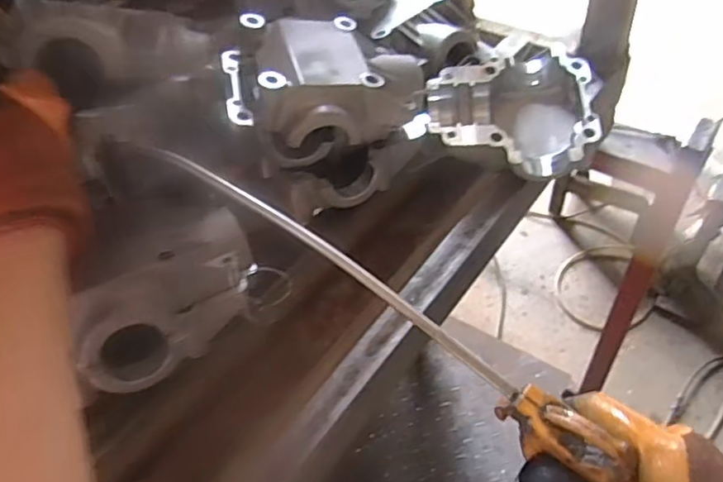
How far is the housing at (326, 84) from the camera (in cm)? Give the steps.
Edge pixels: (249, 90), (424, 90)
Physical size ≈ 14.8 cm
Apparent size = 424 - 249 = 175 px
Focal length ≈ 610 px
Depth = focal length · physical size / apparent size = 610 · 14.8 / 175 = 51.6 cm
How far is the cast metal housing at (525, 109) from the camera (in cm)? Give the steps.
Edge pixels: (427, 121), (600, 121)
Physical size ≈ 16.1 cm
Apparent size = 600 - 427 = 173 px
Depth = focal length · physical size / apparent size = 610 · 16.1 / 173 = 56.8 cm
